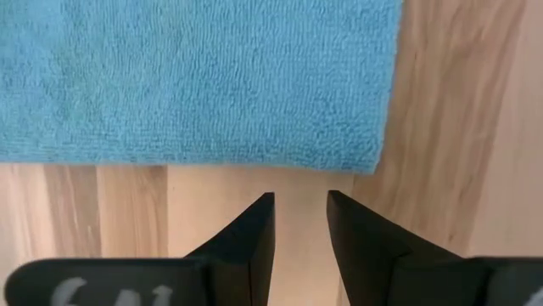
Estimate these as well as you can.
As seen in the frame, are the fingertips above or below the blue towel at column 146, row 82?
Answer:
below
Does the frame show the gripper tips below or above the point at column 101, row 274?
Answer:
above
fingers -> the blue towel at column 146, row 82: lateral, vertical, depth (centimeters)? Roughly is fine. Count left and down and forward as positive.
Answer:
6, -5, 2
